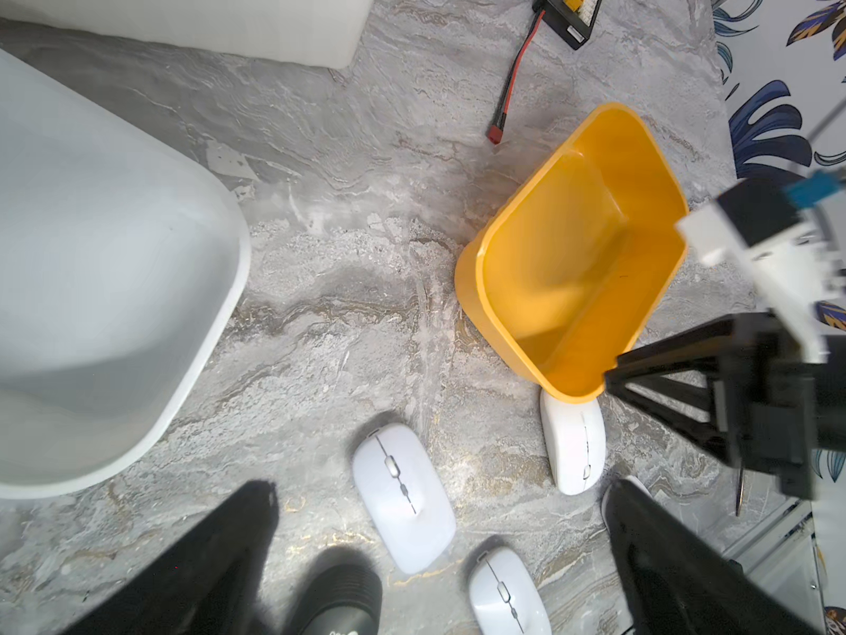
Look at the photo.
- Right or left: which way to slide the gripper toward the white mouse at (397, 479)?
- Compared with the jaws, the white mouse at (397, 479) is off to the left.
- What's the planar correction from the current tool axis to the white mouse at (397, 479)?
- The alignment correction needed for the white mouse at (397, 479) in the tool frame is 3.4 cm left and 14.1 cm down.
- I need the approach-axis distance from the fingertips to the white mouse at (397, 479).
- To be level with the white mouse at (397, 479), the gripper must still advance 11.9 cm.
